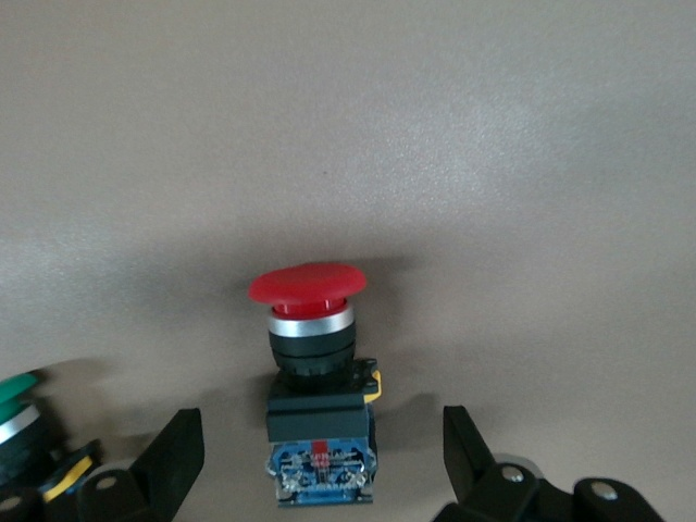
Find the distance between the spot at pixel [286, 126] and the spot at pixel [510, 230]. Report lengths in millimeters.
89 mm
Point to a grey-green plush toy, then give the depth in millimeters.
I don't see a grey-green plush toy.
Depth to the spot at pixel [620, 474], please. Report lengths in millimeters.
The depth is 162 mm.
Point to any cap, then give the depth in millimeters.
[307, 285], 140 mm
